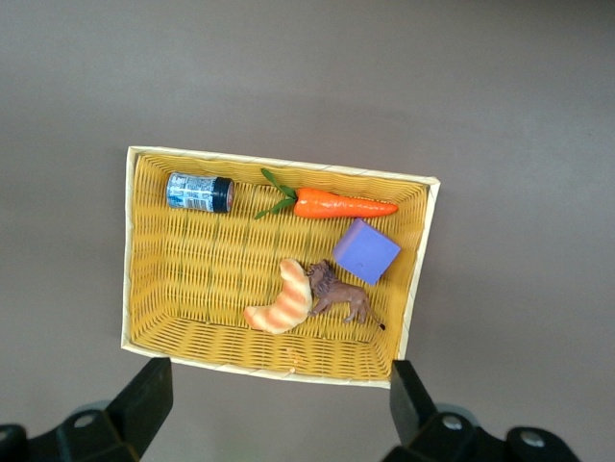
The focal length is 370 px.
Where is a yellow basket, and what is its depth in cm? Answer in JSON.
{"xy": [197, 265], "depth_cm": 54.6}
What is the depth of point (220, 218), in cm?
53.3
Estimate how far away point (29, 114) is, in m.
0.52
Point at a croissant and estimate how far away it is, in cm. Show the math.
Location: (276, 318)
Opposite edges: (263, 329), (305, 274)
Apparent span = sqrt((305 - 263)**2 + (329 - 274)**2) = 69 px
Physical span ~ 10.1 cm
Distance = focal length * physical span / apparent span = 370 * 10.1 / 69 = 54.2 cm
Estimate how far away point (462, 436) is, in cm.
9.8
